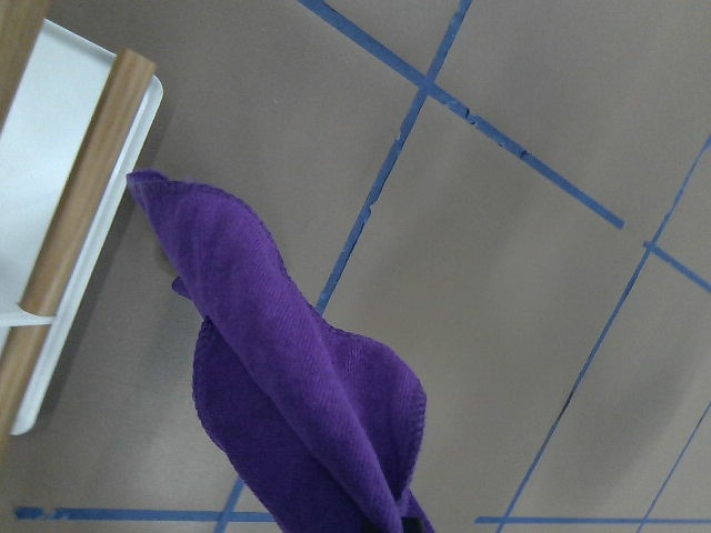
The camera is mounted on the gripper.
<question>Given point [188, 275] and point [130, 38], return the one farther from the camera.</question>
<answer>point [130, 38]</answer>
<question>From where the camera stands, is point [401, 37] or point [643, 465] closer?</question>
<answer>point [401, 37]</answer>
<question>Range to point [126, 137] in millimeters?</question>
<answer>229</answer>
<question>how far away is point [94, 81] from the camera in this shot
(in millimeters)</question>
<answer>300</answer>
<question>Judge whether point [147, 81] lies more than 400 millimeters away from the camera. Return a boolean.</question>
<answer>false</answer>
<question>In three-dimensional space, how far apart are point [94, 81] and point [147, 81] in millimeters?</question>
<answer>102</answer>
